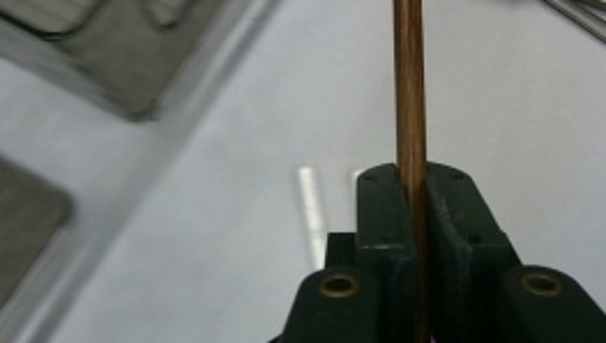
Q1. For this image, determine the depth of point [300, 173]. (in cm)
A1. 23.6 cm

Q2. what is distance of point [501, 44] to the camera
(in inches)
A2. 9.9 in

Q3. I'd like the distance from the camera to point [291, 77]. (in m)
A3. 0.251 m

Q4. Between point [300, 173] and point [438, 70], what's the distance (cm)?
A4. 8.9 cm

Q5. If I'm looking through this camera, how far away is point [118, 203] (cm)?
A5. 23.7 cm

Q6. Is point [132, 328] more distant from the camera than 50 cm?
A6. No

